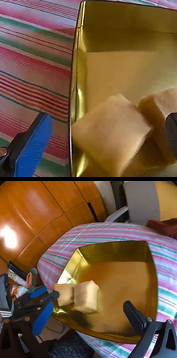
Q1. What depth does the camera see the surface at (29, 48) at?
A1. About 25.7 cm.

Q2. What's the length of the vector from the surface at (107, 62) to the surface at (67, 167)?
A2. About 15.0 cm.

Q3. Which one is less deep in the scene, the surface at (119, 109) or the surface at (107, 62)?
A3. The surface at (119, 109).

